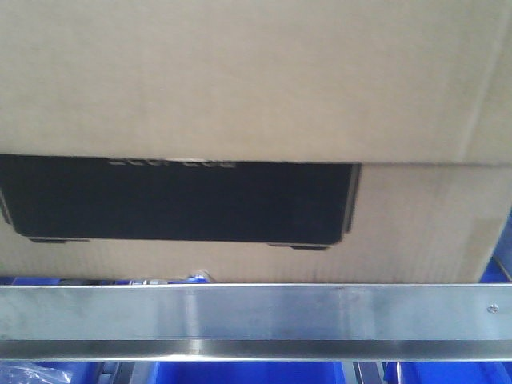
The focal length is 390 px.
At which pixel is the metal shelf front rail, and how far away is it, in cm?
(135, 318), 33.1 cm
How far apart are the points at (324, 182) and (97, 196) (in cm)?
15.9
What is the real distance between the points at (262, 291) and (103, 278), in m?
0.128
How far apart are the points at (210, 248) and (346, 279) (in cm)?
11.0
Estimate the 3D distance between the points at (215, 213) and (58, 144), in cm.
11.0
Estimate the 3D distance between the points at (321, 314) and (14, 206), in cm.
25.0
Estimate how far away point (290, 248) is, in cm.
29.7
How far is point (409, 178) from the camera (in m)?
0.264
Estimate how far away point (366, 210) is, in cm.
27.8
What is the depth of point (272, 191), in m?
0.273
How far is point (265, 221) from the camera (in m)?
0.286
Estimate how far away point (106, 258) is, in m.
0.306
